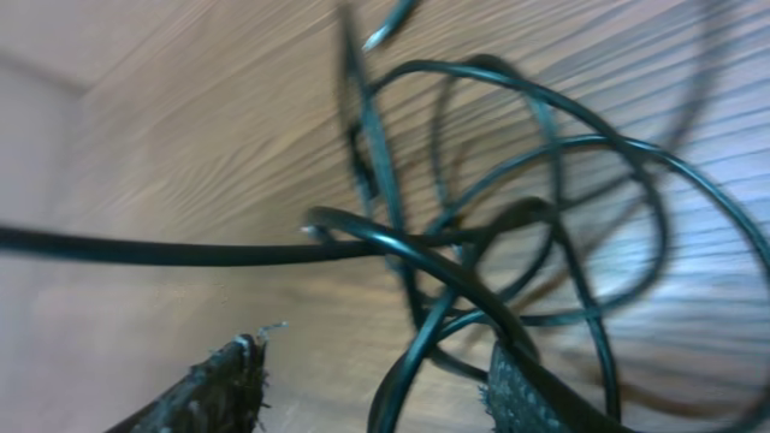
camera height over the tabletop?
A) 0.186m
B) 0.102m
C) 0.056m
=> A) 0.186m
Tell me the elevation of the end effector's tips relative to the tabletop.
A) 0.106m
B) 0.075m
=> A) 0.106m
